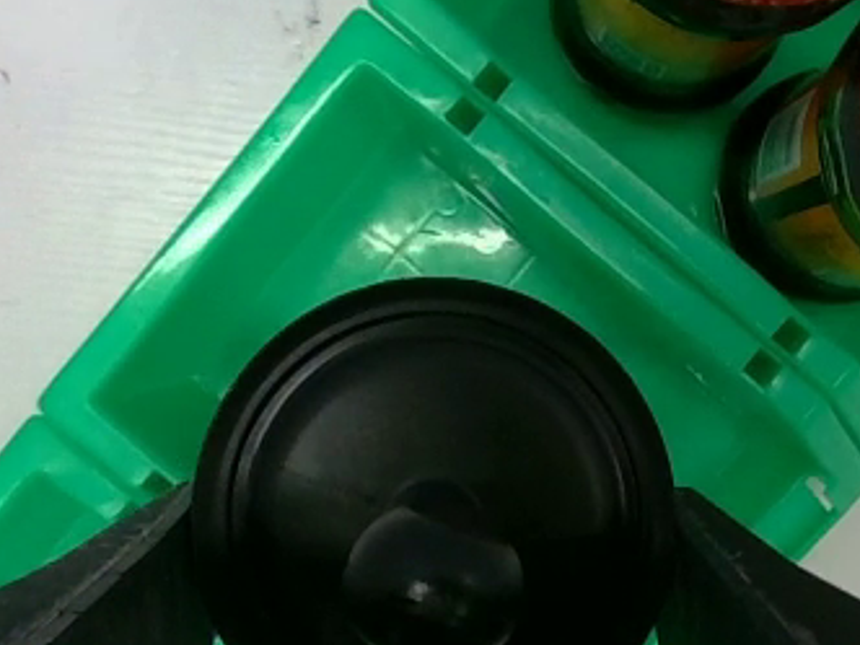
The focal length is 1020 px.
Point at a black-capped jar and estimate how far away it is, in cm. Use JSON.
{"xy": [431, 555], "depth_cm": 9.0}
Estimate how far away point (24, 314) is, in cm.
31.1
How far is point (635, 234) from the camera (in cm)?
22.9
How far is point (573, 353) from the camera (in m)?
0.124
